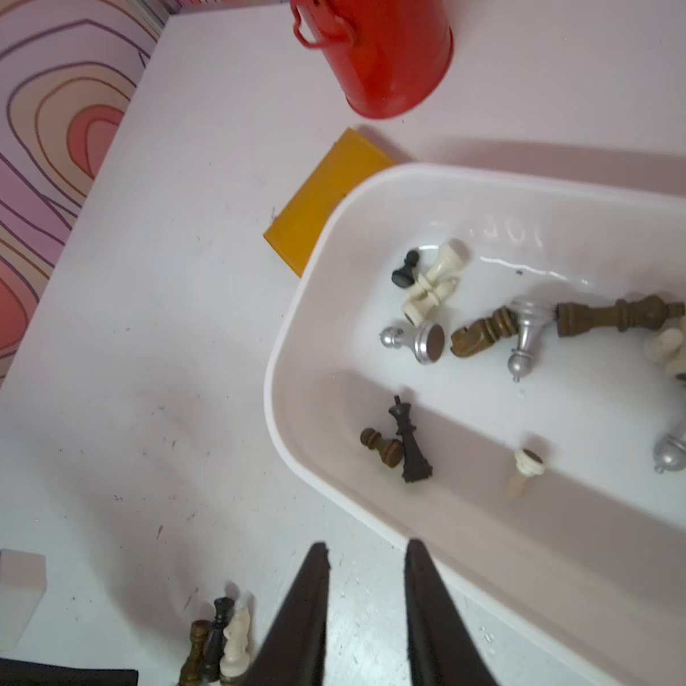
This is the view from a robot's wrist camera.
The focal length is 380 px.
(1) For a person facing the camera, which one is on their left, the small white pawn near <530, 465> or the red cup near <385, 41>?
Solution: The small white pawn
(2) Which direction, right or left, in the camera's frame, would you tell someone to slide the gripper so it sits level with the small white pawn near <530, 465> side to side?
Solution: Right
